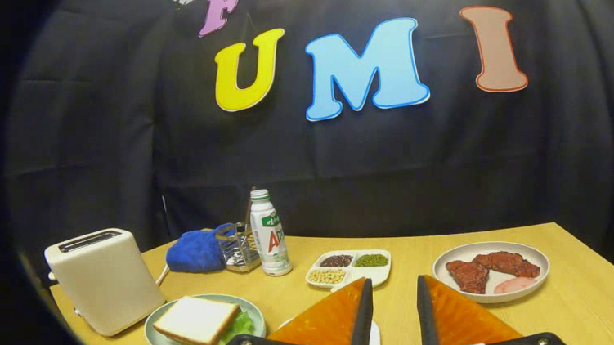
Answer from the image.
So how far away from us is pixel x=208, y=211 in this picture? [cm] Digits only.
99.9
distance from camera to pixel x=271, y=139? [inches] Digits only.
32.6
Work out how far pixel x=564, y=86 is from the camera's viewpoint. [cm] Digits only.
41.8
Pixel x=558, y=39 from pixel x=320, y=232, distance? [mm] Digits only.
971
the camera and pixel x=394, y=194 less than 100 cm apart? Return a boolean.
true
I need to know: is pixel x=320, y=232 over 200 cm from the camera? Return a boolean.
false
